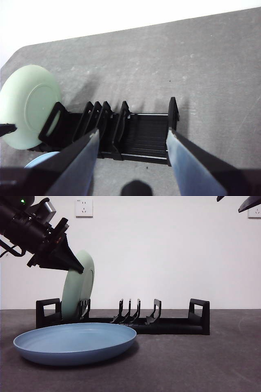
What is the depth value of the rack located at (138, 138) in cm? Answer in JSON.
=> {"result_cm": 42.2}
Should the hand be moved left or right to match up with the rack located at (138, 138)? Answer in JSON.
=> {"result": "right"}
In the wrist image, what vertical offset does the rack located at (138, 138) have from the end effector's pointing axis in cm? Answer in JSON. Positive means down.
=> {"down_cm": 16.8}
